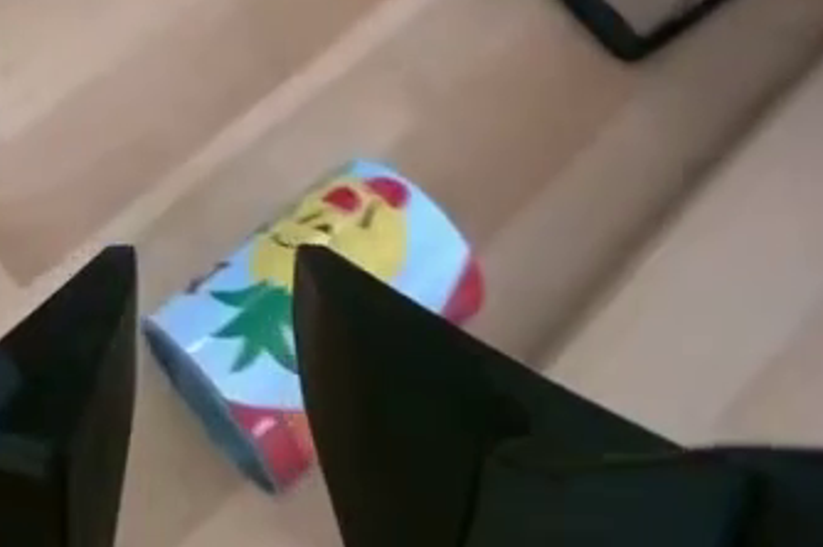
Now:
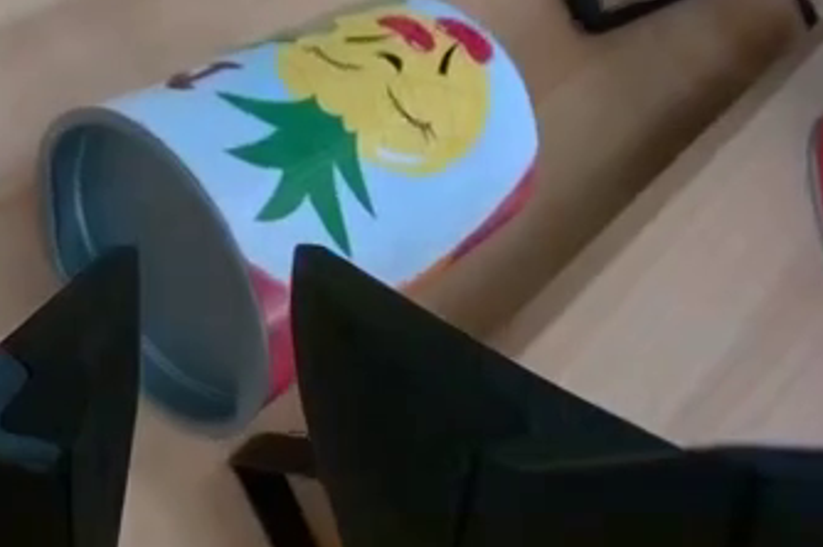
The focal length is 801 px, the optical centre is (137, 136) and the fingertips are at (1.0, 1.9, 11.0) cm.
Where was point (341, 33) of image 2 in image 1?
[298, 215]
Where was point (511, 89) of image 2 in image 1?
[427, 218]
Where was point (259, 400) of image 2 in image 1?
[279, 482]
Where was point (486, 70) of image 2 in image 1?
[402, 212]
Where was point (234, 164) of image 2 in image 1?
[213, 341]
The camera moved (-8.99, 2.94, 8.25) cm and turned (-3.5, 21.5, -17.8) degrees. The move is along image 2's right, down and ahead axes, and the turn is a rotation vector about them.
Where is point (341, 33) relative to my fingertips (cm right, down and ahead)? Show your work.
In image 1: (298, 215)
Lens distortion: small
With the camera's turn undone = (298, 215) rotated by (3.5, -21.5, 17.8) degrees = (-26, 164)
Disparity in x = -26 - 341 = -367 px
Pixels from centre = -26 - 137 = -163 px
Depth = (focal length * move right - pixels from centre * move ahead) / disparity = (801 * (-8.99) - (-163) * 8.25) / (-367) = (-7200.99 - (-1344.75)) / (-367) = -5856.24 / (-367) = 16.0 cm
Right of the camera = (x - centre x) * depth / focal length = (341 - 137) * 16.0 / 801 = 4.1 cm
Down from the camera = (y - centre y) * depth / focal length = (33 - 136) * 16.0 / 801 = -2.1 cm
From the fingertips = (right, down, depth) - fingertips = (4.1, -2.1, 16.0) - (1.0, 1.9, 11.0) = (3.1, -4.0, 5.0) cm
Is that point where the fingertips would close? no
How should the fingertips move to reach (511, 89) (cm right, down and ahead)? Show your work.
In image 1: (427, 218)
Lens distortion: small
With the camera's turn undone = (427, 218) rotated by (3.5, -21.5, 17.8) degrees = (90, 200)
Disparity in x = 90 - 511 = -421 px
Pixels from centre = 90 - 137 = -47 px
Depth = (focal length * move right - pixels from centre * move ahead) / disparity = (801 * (-8.99) - (-47) * 8.25) / (-421) = (-7200.99 - (-387.75)) / (-421) = -6813.24 / (-421) = 16.2 cm
Right of the camera = (x - centre x) * depth / focal length = (511 - 137) * 16.2 / 801 = 7.6 cm
Down from the camera = (y - centre y) * depth / focal length = (89 - 136) * 16.2 / 801 = -1.0 cm
From the fingertips = (right, down, depth) - fingertips = (7.6, -1.0, 16.2) - (1.0, 1.9, 11.0) = (6.6, -2.9, 5.2) cm
Is that point where the fingertips would close? no
